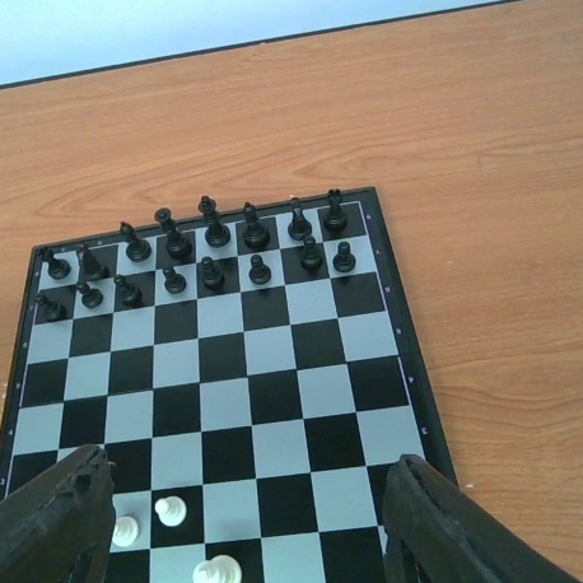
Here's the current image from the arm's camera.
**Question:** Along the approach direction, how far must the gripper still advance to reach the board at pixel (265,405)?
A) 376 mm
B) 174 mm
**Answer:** B

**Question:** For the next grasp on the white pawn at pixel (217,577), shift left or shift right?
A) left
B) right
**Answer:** A

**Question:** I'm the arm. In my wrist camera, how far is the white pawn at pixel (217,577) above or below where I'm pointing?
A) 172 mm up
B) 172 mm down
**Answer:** B

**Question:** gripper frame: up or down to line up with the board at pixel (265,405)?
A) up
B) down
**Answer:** B

